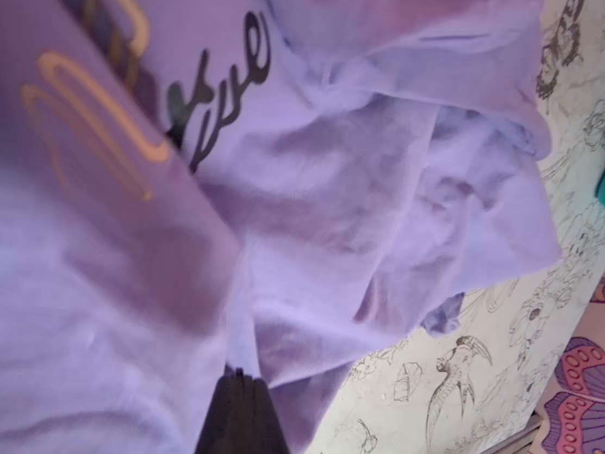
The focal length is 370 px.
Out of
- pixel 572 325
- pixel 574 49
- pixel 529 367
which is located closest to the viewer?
pixel 574 49

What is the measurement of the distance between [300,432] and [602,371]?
23.23 inches

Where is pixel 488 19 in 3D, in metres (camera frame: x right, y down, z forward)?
(0.062, -0.067, 0.130)

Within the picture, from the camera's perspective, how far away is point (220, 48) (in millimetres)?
103

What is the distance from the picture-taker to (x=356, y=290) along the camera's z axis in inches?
6.28

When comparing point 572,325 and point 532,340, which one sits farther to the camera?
point 572,325

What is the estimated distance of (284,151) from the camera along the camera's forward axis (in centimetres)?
13.6

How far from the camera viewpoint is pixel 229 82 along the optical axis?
0.360 feet

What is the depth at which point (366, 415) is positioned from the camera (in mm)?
306

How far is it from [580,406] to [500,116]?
61.2 centimetres

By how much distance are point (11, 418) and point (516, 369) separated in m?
0.509

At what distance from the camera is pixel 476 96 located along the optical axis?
15.4 cm

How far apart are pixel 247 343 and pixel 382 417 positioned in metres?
0.219

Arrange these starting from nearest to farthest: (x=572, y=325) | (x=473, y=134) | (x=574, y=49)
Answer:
(x=473, y=134), (x=574, y=49), (x=572, y=325)

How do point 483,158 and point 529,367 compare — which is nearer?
point 483,158

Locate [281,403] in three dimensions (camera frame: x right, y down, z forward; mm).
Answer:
(-12, 78, 184)

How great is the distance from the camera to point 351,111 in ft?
0.481

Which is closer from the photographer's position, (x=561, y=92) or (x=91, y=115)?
(x=91, y=115)

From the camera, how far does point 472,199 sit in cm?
19.9

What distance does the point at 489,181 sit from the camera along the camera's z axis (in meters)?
0.200

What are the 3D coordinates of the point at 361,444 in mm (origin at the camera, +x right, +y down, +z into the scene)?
(43, 161, 321)

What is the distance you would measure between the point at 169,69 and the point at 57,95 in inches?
1.20

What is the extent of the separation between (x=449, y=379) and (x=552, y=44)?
0.268 meters
